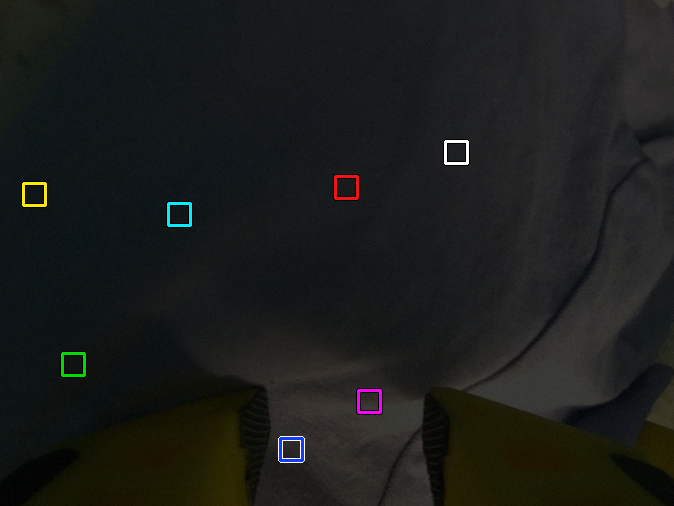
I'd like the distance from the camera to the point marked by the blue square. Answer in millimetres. about 101 mm
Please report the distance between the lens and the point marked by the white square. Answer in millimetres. about 100 mm
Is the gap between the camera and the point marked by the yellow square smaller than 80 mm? yes
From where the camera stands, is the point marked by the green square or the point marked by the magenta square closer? the point marked by the green square
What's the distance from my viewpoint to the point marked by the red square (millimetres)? about 87 mm
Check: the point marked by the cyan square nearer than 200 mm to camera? yes
